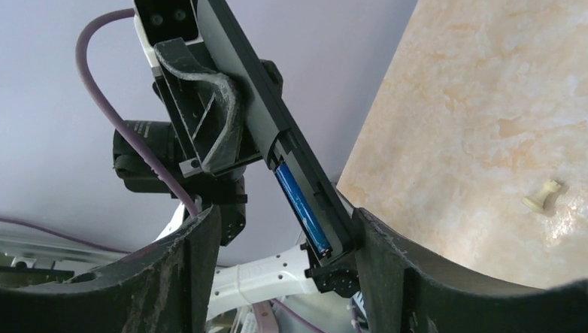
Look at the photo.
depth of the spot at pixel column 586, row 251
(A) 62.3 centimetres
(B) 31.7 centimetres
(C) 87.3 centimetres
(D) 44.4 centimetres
B
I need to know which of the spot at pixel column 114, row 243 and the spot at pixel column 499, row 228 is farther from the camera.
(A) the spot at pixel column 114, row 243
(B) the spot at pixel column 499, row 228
A
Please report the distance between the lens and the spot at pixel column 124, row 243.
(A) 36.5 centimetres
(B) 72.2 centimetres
B
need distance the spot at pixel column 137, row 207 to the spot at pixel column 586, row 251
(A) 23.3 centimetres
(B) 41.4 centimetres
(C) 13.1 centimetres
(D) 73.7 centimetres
D
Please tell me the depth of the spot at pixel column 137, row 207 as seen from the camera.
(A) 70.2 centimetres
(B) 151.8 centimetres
A
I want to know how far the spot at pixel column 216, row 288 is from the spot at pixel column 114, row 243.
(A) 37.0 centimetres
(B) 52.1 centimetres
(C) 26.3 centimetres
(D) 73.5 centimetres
A
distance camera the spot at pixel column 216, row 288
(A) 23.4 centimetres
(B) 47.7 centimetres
B
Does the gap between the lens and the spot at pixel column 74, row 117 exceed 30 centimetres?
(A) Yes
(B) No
A
